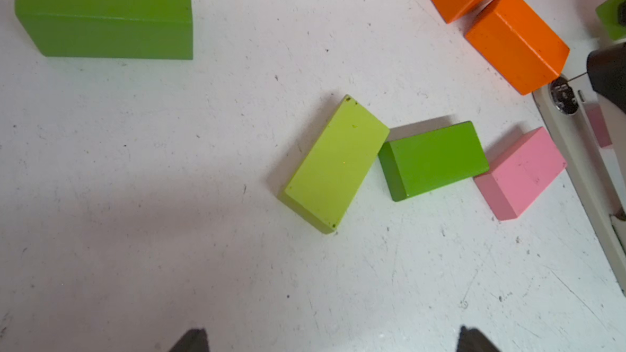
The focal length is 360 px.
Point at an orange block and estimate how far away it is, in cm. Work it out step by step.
Position in the image: (510, 35)
Edges: (484, 8), (553, 80)
Size in the image = √((553 - 484)² + (80 - 8)²) = 100 px
Physical size ≈ 6.2 cm
Depth = focal length × physical size / size in the image = 360 × 6.2 / 100 = 22.3 cm
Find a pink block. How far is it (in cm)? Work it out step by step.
Position in the image: (527, 168)
Edges: (503, 152), (539, 194)
Size in the image = √((539 - 503)² + (194 - 152)²) = 55 px
Physical size ≈ 3.1 cm
Depth = focal length × physical size / size in the image = 360 × 3.1 / 55 = 20.3 cm
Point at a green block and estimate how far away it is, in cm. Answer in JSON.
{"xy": [96, 4], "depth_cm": 13.7}
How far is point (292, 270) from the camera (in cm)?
16.3
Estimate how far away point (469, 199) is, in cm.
20.9
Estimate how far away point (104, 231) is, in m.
0.14
